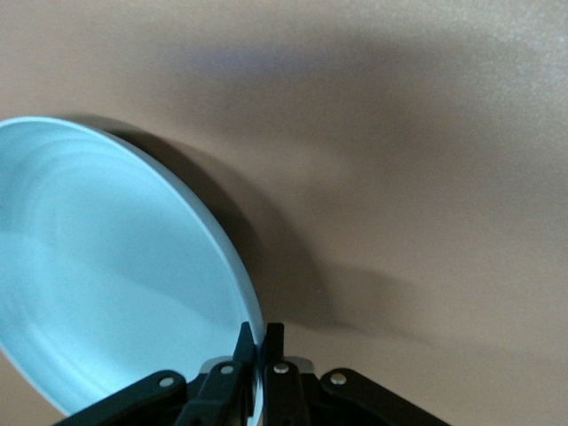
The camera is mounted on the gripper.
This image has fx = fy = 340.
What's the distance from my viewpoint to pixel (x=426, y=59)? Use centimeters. 11 cm
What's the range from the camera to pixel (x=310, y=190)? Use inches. 6 in
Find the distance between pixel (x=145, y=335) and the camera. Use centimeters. 20 cm
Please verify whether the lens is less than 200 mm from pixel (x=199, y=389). yes
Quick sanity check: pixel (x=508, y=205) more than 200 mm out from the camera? no
